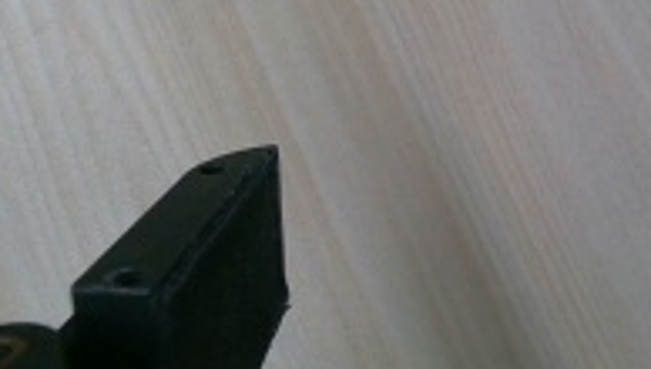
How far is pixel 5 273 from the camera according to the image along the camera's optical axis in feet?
0.622

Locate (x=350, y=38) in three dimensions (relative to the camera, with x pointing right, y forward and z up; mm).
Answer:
(7, 184, 37)

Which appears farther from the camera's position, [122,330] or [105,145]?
[105,145]

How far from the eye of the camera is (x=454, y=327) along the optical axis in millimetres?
176

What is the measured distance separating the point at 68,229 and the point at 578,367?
0.417 ft

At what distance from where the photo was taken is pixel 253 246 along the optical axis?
0.306 feet

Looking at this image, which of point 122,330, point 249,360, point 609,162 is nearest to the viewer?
point 122,330

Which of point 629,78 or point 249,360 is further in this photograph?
point 629,78

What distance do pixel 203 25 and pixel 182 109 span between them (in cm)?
2.2

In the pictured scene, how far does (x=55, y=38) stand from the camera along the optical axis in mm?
193

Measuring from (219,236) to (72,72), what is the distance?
4.89 inches

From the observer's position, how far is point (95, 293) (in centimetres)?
7.1

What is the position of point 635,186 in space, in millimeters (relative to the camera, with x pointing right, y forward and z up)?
(78, 173, -1)

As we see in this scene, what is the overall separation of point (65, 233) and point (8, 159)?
0.91 inches

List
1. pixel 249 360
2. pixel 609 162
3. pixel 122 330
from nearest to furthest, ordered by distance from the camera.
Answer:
pixel 122 330
pixel 249 360
pixel 609 162

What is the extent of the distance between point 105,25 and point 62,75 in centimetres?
1.6

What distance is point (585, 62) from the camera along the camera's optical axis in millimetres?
177

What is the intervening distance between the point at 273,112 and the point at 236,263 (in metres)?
0.101

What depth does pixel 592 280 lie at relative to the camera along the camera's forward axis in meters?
0.173

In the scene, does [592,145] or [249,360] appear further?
[592,145]

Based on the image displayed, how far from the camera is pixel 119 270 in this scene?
74mm

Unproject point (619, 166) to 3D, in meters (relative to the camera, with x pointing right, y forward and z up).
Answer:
(0.074, 0.174, 0.004)

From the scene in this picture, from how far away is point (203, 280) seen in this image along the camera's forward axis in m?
0.079
